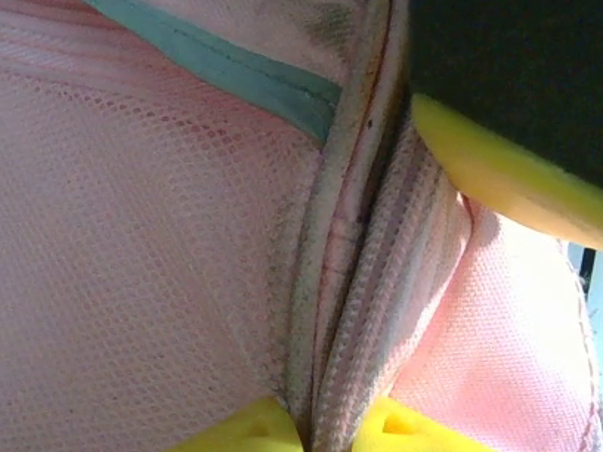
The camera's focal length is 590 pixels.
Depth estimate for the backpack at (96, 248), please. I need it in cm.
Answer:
The camera is 11.6 centimeters from the backpack at (96, 248).
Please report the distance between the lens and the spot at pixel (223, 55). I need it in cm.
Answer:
It's roughly 10.8 centimeters from the lens.
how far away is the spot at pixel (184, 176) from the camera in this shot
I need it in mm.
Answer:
Maybe 111 millimeters.
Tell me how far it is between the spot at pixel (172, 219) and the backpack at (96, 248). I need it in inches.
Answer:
~0.7 inches
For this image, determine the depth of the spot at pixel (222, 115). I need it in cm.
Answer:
11.1 centimeters or so.
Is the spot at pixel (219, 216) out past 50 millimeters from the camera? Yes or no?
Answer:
Yes
